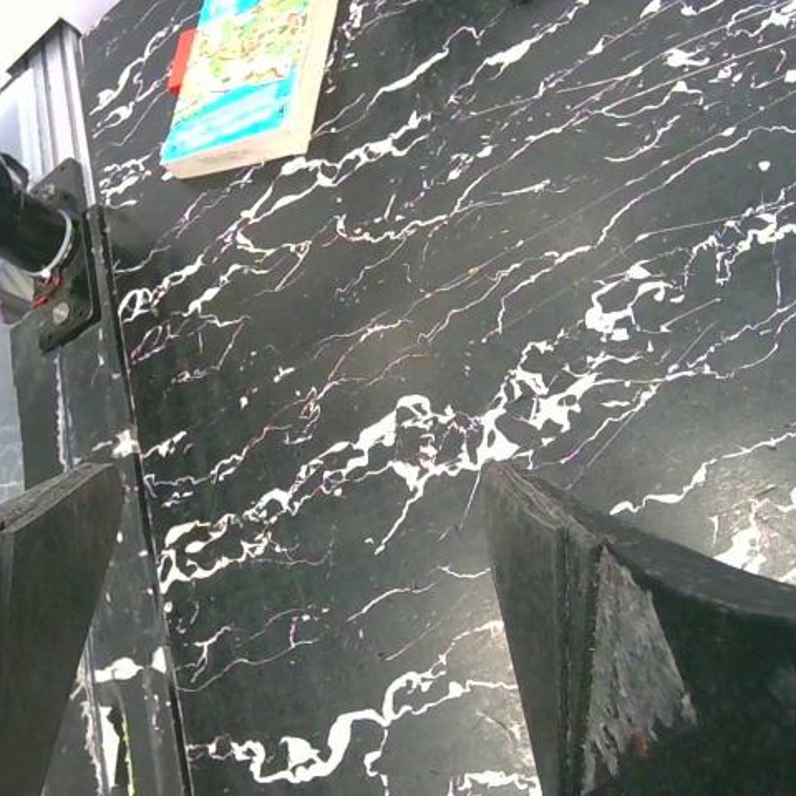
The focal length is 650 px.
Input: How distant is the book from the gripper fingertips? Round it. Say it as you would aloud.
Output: forty-one centimetres
